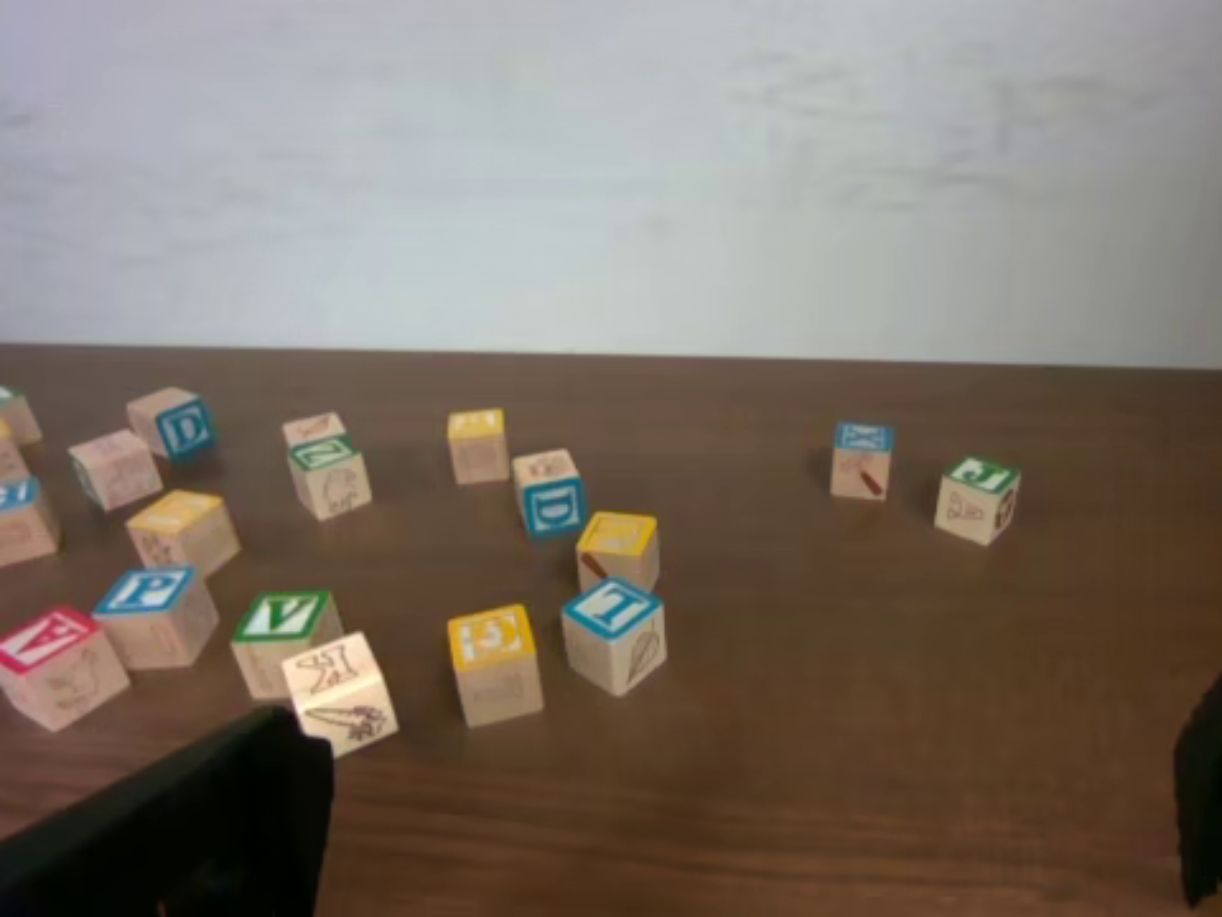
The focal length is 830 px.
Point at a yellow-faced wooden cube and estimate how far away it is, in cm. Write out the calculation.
Position in the image: (184, 533)
Edges: (166, 495), (202, 574)
Apparent size = sqrt((202 - 166)^2 + (574 - 495)^2) = 87 px
Real size ≈ 4.3 cm
Depth = focal length * real size / apparent size = 830 * 4.3 / 87 = 41.0 cm
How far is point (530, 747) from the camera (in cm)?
30.9
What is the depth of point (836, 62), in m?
0.538
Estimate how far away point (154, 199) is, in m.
0.613
